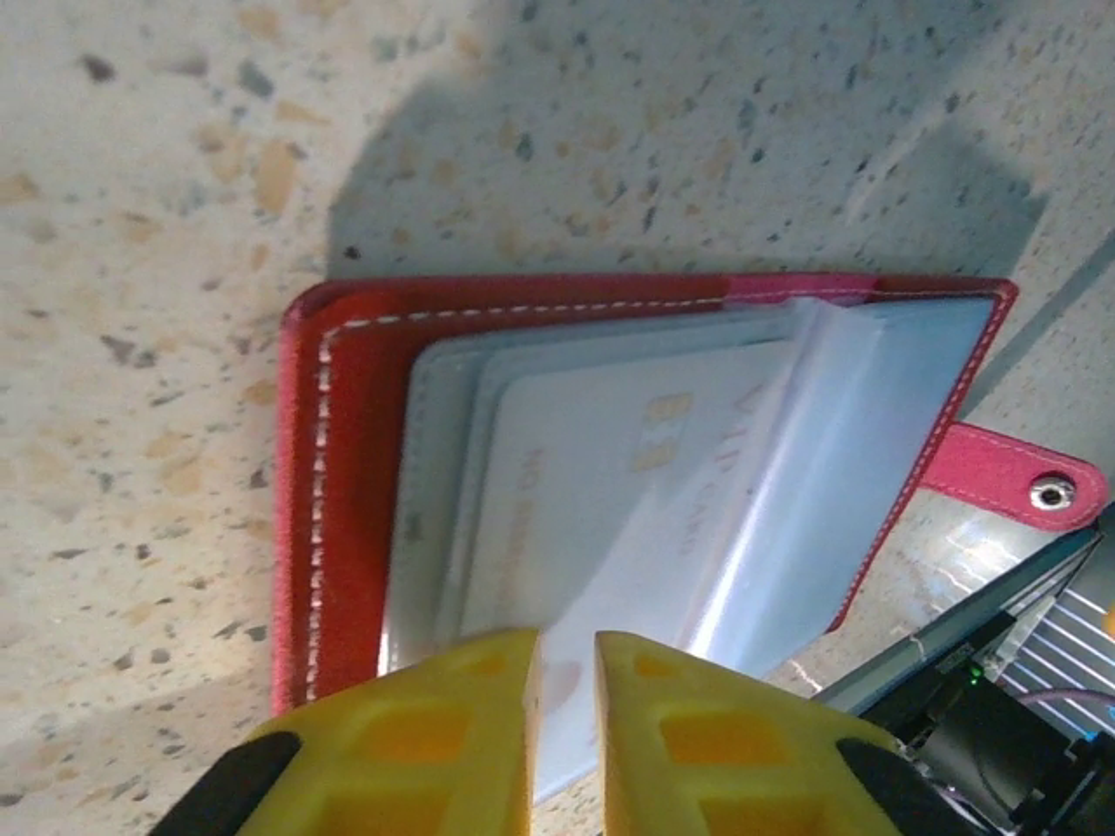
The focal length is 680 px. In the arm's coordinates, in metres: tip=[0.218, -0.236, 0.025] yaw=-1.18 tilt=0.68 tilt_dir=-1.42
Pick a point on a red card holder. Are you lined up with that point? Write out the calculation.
Red card holder: pixel (354, 335)
Spot straight below the gripper: (535, 631)
Gap right in the picture ≈ -0.015 m
Gap up in the picture ≈ 0.052 m
Picture right, in the arm's axes = (cos(yaw), sin(yaw)) = (cos(-1.18), sin(-1.18)) = (0.381, -0.925)
Picture up, in the arm's axes = (-sin(yaw), cos(yaw)) = (0.925, 0.381)
Move = gap right × picture right + gap up × picture up = -0.015 × (0.381, -0.925) + 0.052 × (0.925, 0.381) = (0.042, 0.034) m
Goal = tip + move = (0.218, -0.236) + (0.042, 0.034) = (0.260, -0.202) m
Distance to move = √(0.042² + 0.034²) = 0.054 m
Lined up (within 0.02 m)? 0.054 ≥ 0.02, so no
